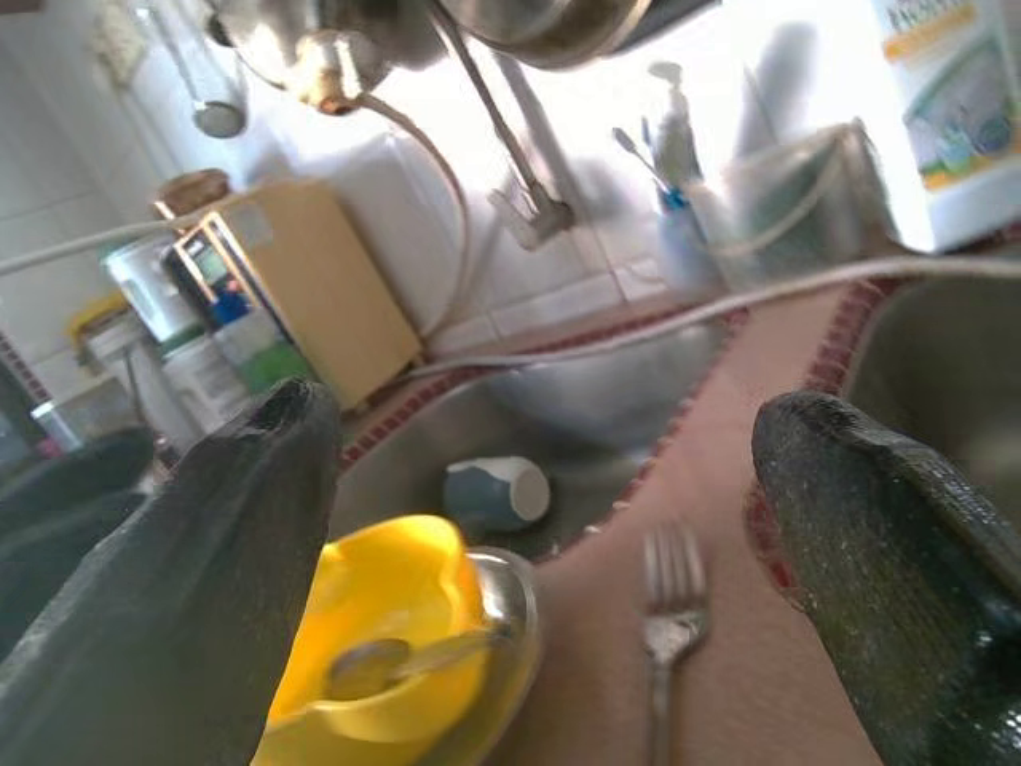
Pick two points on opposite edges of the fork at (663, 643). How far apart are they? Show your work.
True size ≈ 1.8 cm
Endpoints: (645, 643), (697, 643)
Size in pixels = 697 - 645 = 52 px
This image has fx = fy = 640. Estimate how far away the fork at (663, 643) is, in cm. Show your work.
Distance from the camera = focal length × true size / size in pixels = 640 × 1.8 / 52 = 22.2 cm
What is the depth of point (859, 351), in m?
0.363
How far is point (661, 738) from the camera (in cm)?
18.8
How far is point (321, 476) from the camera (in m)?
0.087
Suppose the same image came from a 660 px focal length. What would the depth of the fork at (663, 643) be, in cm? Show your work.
Distance from the camera = focal length × true size / size in pixels = 660 × 1.8 / 52 = 22.8 cm
